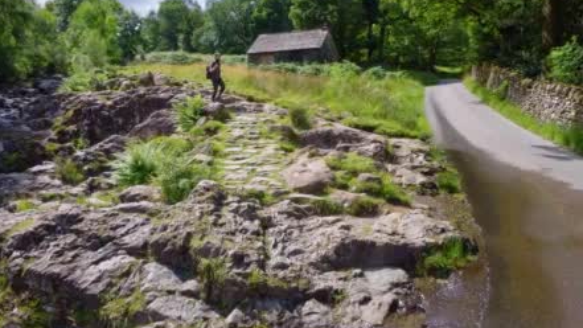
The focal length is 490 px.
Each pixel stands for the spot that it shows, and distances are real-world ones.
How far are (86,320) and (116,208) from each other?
2.63 meters

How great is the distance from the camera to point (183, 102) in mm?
16171

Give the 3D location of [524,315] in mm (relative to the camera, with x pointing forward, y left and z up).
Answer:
(6243, -2889, -1886)

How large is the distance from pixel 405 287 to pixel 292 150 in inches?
241

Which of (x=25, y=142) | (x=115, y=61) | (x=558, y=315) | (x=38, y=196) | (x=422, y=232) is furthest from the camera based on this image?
(x=115, y=61)

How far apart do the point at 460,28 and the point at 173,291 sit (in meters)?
65.3

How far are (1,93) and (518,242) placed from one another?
2853 centimetres

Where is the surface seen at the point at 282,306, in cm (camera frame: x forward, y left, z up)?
(682, 13, -198)

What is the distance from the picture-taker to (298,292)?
6.99m

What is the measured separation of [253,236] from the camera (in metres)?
7.95

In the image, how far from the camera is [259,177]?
1048 centimetres

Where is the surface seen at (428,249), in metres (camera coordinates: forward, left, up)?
(7.85, -2.16, -1.35)

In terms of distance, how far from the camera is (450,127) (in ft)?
65.1

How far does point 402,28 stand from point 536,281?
6064cm

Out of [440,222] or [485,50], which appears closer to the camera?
[440,222]

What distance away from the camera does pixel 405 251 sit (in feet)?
25.4

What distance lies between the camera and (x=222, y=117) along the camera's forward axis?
15.3m

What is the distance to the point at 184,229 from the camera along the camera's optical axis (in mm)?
7794

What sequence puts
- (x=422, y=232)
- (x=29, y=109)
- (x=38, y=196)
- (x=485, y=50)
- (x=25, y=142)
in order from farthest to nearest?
(x=485, y=50) → (x=29, y=109) → (x=25, y=142) → (x=38, y=196) → (x=422, y=232)

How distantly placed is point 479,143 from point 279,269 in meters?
11.5

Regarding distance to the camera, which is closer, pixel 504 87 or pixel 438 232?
pixel 438 232

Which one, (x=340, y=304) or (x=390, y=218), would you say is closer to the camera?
(x=340, y=304)

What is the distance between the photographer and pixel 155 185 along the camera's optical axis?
10.2 metres
